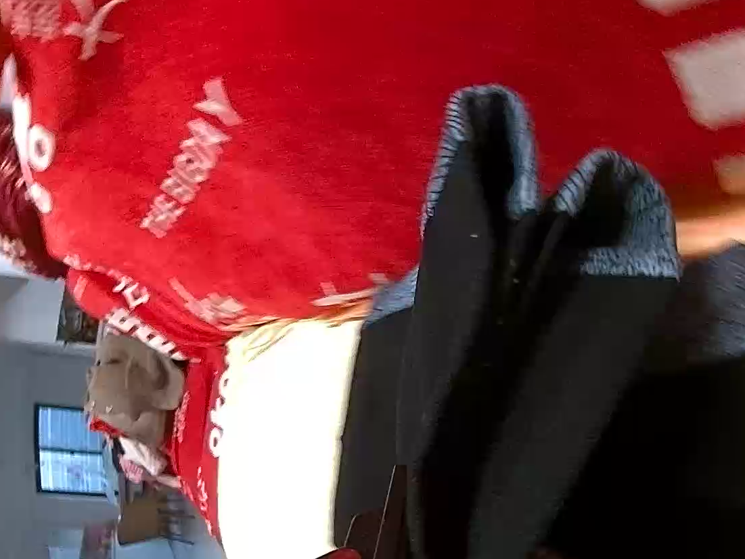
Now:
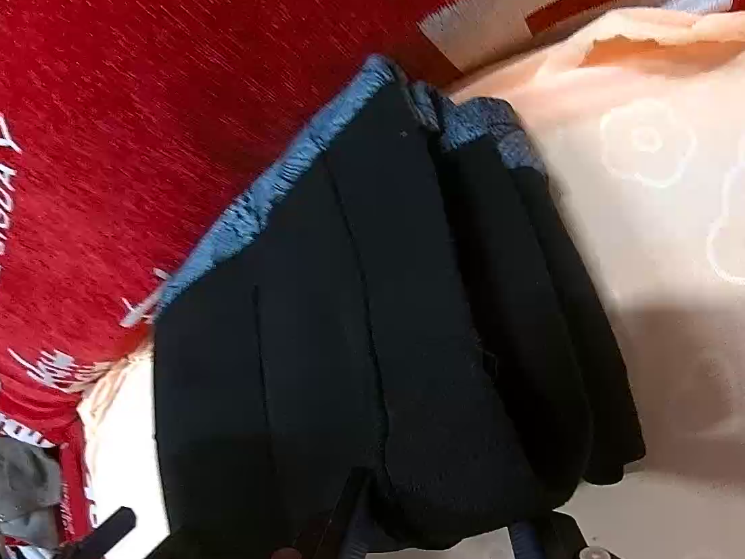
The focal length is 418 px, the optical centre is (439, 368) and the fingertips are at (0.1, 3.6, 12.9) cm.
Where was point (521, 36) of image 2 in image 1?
out of view
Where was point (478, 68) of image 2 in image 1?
out of view
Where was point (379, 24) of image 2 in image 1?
[685, 147]
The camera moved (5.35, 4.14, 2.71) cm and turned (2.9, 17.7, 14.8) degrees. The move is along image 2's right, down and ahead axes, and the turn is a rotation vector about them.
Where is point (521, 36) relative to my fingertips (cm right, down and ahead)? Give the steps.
Same point in image 1: out of view, so can't triangulate
Estimated depth ≈ 14.3 cm
Right of the camera ≈ 3.8 cm
Down from the camera ≈ -15.2 cm
From the fingertips = (right, down, depth) - fingertips = (3.8, -15.2, 14.3) - (0.1, 3.6, 12.9) = (3.7, -18.8, 1.4) cm
If I closed now, would that point be between the fingertips? no
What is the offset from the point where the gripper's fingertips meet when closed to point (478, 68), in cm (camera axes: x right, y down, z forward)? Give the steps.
Same point in image 1: out of view, so can't triangulate
Estimated depth ≈ 16.4 cm
Right of the camera ≈ 1.9 cm
Down from the camera ≈ -14.7 cm
From the fingertips = (right, down, depth) - fingertips = (1.9, -14.7, 16.4) - (0.1, 3.6, 12.9) = (1.8, -18.3, 3.5) cm
If I closed now, would that point be between the fingertips? no
